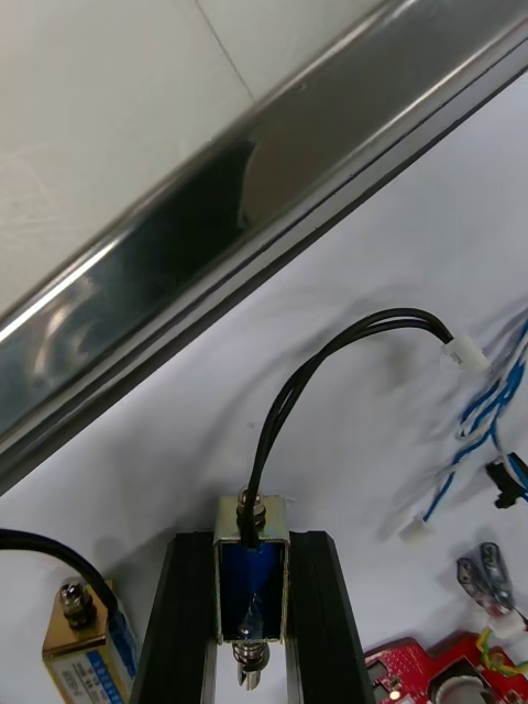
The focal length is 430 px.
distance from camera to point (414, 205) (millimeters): 88
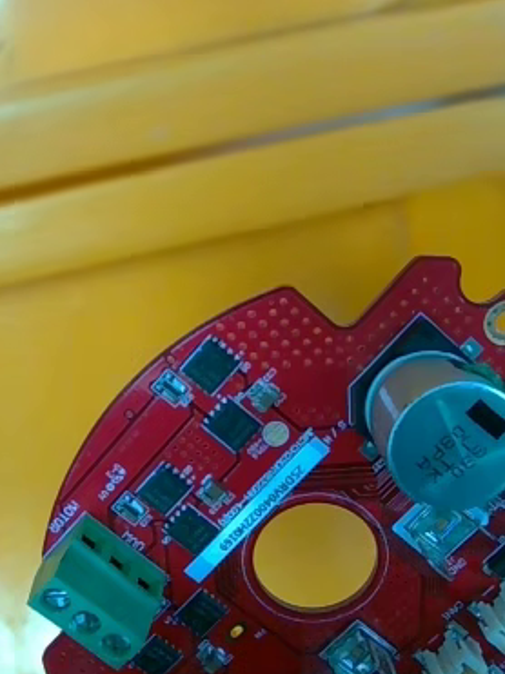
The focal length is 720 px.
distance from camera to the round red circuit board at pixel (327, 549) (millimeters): 245
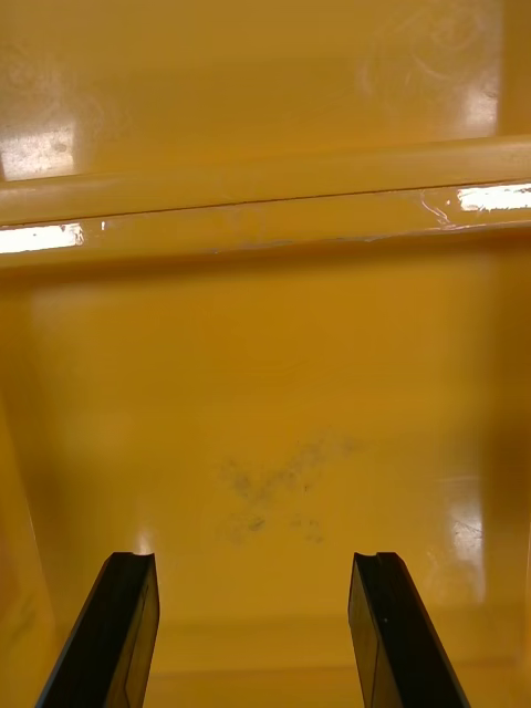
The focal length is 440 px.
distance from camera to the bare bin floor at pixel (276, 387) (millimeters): 240
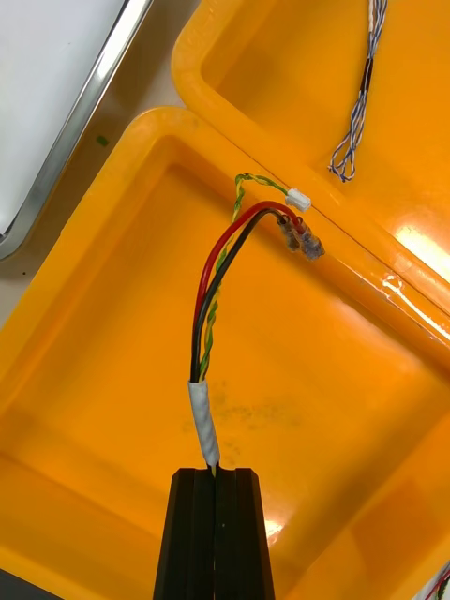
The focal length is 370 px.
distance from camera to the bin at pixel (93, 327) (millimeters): 278
